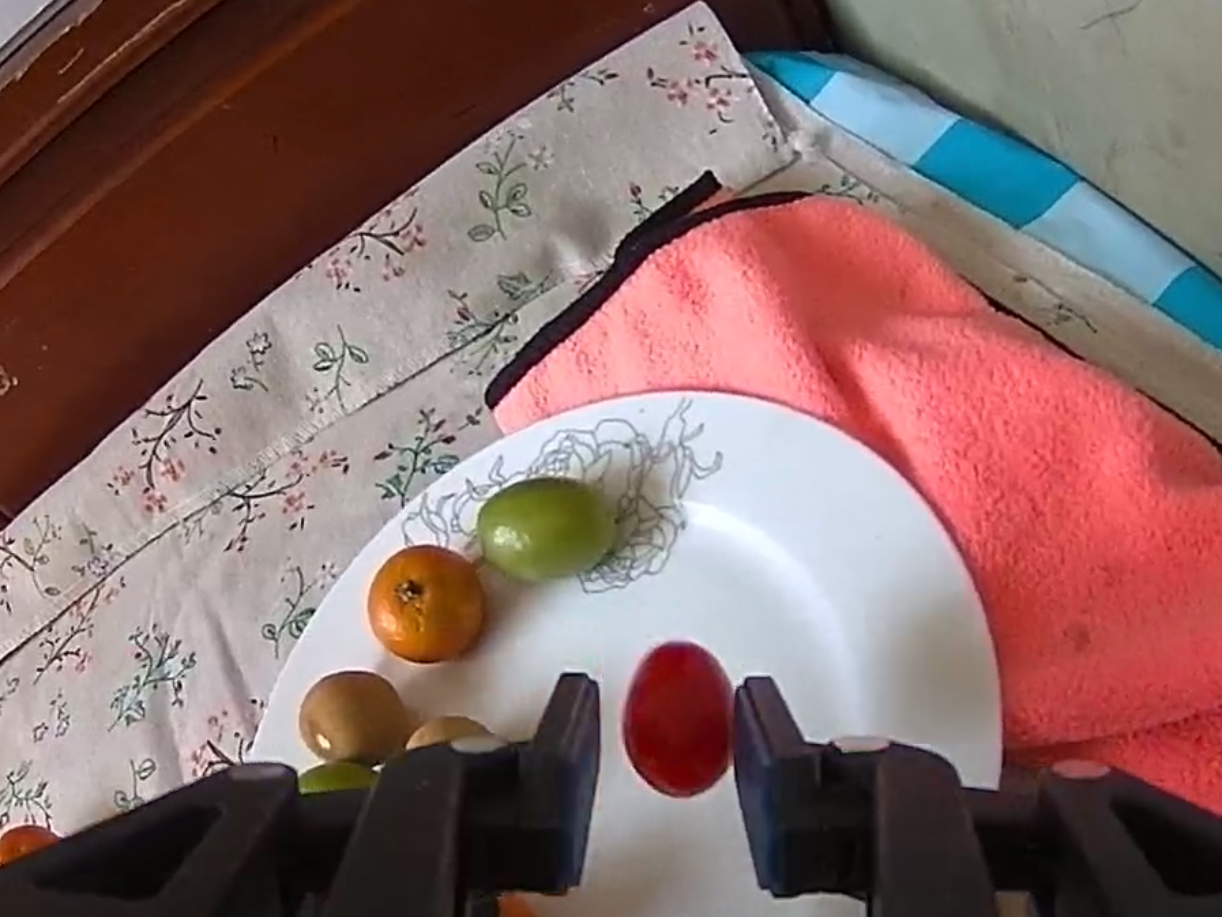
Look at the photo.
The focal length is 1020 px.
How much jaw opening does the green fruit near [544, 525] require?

0.035 metres.

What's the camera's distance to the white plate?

0.237 metres.

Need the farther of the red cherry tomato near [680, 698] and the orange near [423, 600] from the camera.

The orange.

